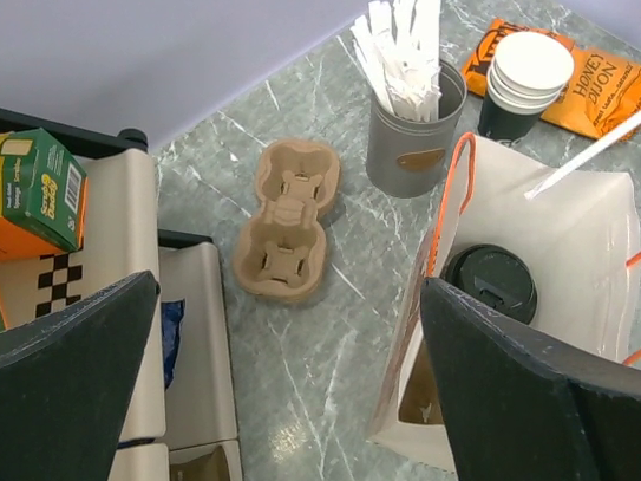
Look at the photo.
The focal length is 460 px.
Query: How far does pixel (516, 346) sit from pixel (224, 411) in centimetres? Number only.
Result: 45.7
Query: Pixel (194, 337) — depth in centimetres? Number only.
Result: 52.2
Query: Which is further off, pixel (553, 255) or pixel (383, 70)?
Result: pixel (383, 70)
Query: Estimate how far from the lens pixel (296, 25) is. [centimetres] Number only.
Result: 70.1
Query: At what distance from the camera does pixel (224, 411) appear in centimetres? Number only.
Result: 49.3
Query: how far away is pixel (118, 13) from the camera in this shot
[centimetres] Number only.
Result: 50.4
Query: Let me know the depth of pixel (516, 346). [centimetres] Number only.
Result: 9.0
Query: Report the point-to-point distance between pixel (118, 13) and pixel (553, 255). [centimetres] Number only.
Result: 51.5
